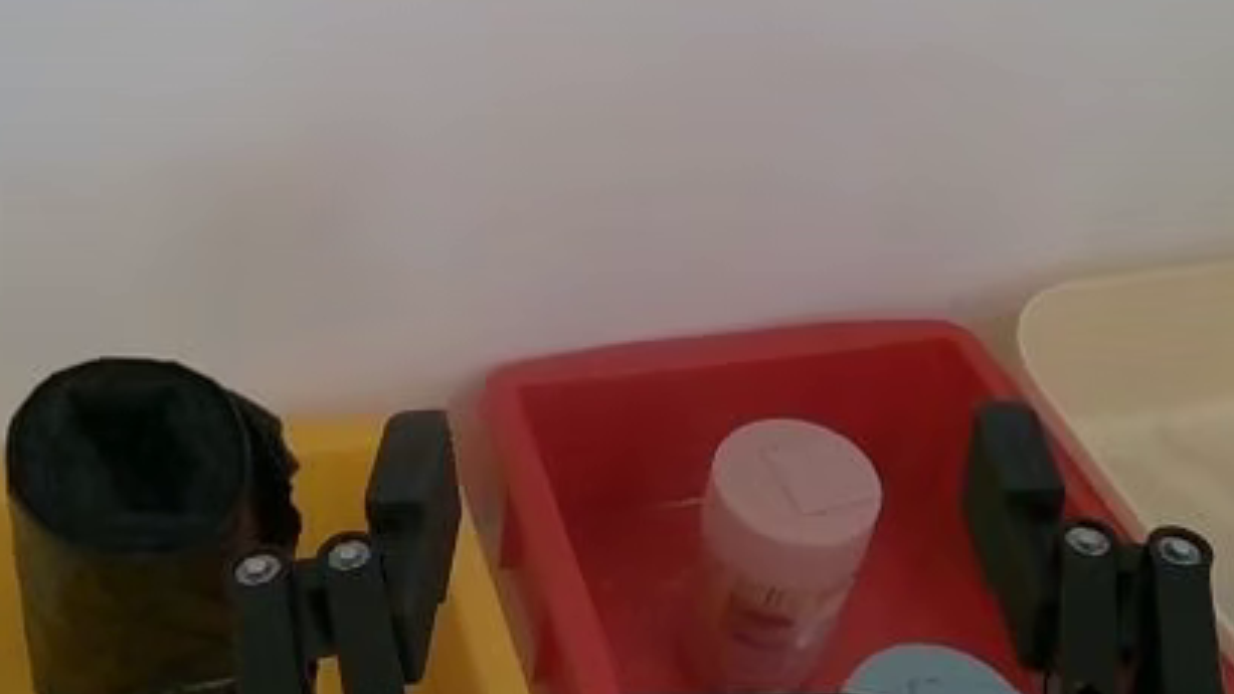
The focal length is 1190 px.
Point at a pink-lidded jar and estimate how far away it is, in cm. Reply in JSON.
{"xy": [788, 514], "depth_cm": 34.1}
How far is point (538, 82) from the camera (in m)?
0.328
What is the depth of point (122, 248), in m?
0.305
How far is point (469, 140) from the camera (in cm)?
32.8
